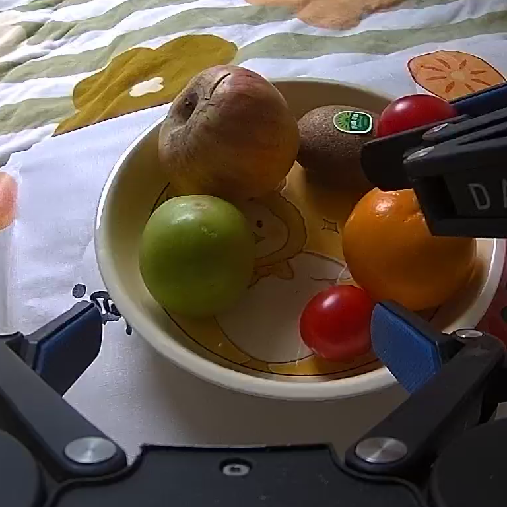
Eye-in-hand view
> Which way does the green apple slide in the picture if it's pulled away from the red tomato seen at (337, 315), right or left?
Left.
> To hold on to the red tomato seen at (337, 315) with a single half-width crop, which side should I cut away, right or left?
Left.
